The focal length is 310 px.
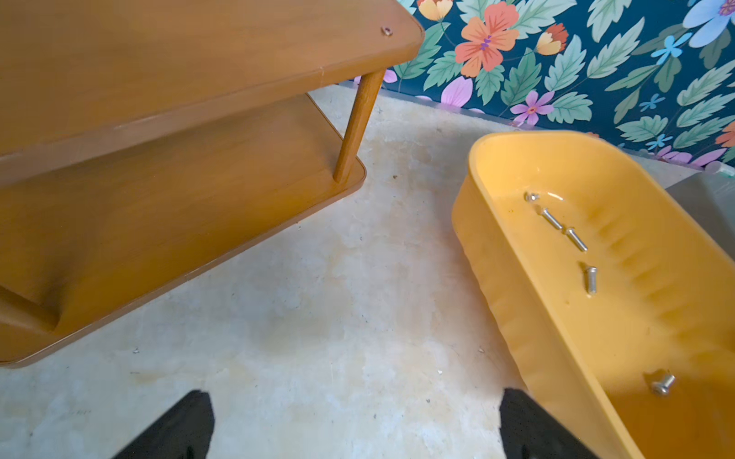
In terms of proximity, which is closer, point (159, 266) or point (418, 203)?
point (159, 266)

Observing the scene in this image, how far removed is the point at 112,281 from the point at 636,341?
0.417 m

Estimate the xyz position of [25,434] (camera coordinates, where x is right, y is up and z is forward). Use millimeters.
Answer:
(-194, -109, 172)

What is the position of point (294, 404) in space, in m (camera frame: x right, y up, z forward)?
(-0.051, -0.114, 0.213)

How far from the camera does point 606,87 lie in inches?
16.99

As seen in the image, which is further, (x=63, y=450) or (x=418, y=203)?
(x=418, y=203)

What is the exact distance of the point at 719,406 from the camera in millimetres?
231

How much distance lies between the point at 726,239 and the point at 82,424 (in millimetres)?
524

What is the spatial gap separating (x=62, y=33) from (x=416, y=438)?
288mm

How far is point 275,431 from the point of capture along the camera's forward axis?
0.203 metres

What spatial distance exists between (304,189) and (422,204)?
0.124 metres

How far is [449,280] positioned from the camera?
0.292 metres

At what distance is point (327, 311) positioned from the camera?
248 mm

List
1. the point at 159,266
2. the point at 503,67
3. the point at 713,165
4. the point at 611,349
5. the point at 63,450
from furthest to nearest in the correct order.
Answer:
the point at 713,165
the point at 503,67
the point at 611,349
the point at 159,266
the point at 63,450

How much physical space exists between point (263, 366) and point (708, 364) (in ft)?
1.137

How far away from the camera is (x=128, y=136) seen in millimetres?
117

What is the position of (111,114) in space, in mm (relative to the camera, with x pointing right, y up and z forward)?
(-96, 40, 114)

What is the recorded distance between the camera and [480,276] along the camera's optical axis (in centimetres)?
23.6

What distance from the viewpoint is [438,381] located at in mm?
246

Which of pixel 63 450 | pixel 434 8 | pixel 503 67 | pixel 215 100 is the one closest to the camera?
pixel 215 100

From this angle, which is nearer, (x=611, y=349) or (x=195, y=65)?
(x=195, y=65)

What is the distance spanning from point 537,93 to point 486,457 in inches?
16.79

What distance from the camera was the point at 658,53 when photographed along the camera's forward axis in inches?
15.42
